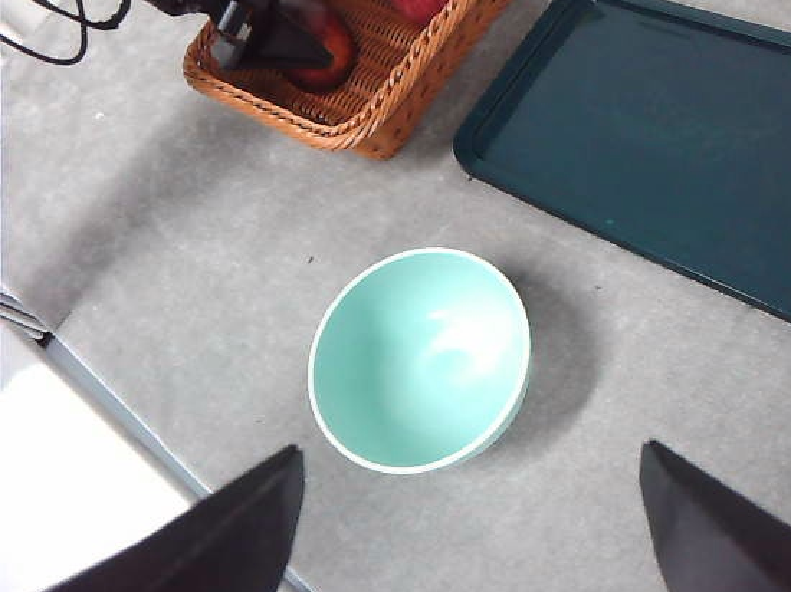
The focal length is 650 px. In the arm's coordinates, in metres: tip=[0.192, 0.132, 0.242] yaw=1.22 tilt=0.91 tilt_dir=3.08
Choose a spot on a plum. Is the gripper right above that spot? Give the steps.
Plum: pixel (321, 35)
Spot straight below the gripper: (631, 577)
Offset right in the image ≈ -0.165 m
Offset up in the image ≈ 0.347 m
Image right, in the arm's axes = (cos(yaw), sin(yaw)) = (cos(1.22), sin(1.22)) = (0.344, 0.939)
Image up, in the arm's axes = (-sin(yaw), cos(yaw)) = (-0.939, 0.344)
Move = offset right × image right + offset up × image up = -0.165 × (0.344, 0.939) + 0.347 × (-0.939, 0.344) = (-0.383, -0.036) m
Target = tip + move = (0.192, 0.132) + (-0.383, -0.036) = (-0.191, 0.096) m
Distance to move = √((-0.383)² + (-0.036)²) = 0.385 m
Lined up (within 0.02 m)? 0.385 ≥ 0.02, so no
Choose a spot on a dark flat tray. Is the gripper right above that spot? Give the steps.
Dark flat tray: pixel (692, 138)
Spot straight below the gripper: (631, 577)
Offset right in the image ≈ 0.062 m
Offset up in the image ≈ 0.237 m
Image right, in the arm's axes = (cos(yaw), sin(yaw)) = (cos(1.22), sin(1.22)) = (0.344, 0.939)
Image up, in the arm's axes = (-sin(yaw), cos(yaw)) = (-0.939, 0.344)
Move = offset right × image right + offset up × image up = 0.062 × (0.344, 0.939) + 0.237 × (-0.939, 0.344) = (-0.201, 0.140) m
Target = tip + move = (0.192, 0.132) + (-0.201, 0.140) = (-0.009, 0.272) m
Distance to move = √((-0.201)² + 0.140²) = 0.245 m
Lined up (within 0.02 m)? 0.245 ≥ 0.02, so no
